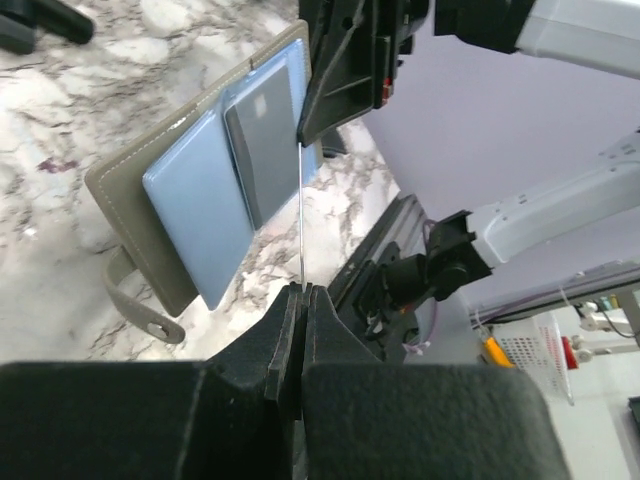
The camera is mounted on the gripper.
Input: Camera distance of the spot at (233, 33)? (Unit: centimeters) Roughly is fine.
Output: 48 cm
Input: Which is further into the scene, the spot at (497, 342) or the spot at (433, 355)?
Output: the spot at (497, 342)
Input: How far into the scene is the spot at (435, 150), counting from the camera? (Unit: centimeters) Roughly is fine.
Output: 75 cm
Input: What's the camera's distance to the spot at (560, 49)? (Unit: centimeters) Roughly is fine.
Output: 31 cm
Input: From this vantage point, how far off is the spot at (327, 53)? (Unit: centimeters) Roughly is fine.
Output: 25 cm
